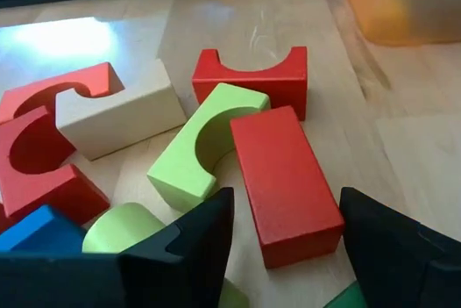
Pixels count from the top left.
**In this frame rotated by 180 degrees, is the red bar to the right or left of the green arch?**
left

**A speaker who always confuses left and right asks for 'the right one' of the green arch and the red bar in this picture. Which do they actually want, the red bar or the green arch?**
the green arch

